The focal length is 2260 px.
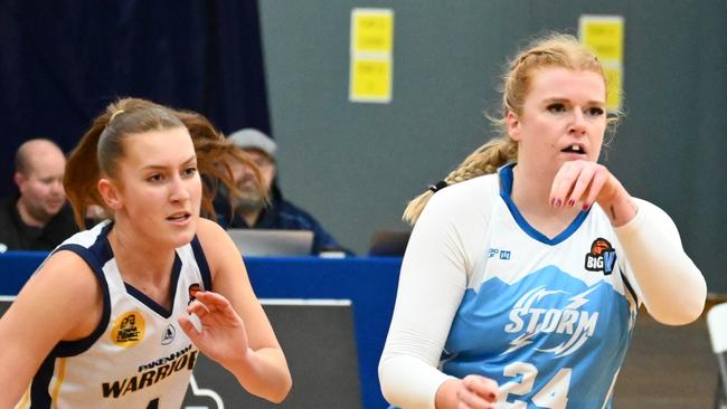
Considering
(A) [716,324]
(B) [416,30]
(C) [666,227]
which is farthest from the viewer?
(B) [416,30]

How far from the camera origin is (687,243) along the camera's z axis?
65.2 feet

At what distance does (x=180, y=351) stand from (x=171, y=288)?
0.16 m

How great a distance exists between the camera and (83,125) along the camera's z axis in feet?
50.0

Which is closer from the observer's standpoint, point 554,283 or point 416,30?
point 554,283

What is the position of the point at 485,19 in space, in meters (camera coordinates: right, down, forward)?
(1.03, -1.56, 19.07)

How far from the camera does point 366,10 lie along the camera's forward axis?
742 inches

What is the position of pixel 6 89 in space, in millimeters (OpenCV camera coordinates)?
(-2341, -751, 14815)

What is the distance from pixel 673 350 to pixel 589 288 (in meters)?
11.9

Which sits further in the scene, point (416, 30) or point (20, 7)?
point (416, 30)

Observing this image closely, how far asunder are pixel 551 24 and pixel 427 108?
1.28 metres

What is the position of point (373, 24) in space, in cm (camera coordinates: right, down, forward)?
(8, -150, 1884)

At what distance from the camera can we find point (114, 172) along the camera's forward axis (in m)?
5.63

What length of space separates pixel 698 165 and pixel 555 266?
1441cm

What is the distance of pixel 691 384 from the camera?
587 inches

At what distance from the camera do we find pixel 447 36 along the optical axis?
18939 mm

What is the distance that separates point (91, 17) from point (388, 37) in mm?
4119

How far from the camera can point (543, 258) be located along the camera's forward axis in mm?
5663

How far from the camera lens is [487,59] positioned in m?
19.0

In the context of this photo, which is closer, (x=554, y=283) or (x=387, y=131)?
(x=554, y=283)

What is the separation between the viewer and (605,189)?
522 cm

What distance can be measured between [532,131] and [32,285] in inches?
50.7

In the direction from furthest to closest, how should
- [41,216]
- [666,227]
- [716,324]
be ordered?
1. [41,216]
2. [716,324]
3. [666,227]
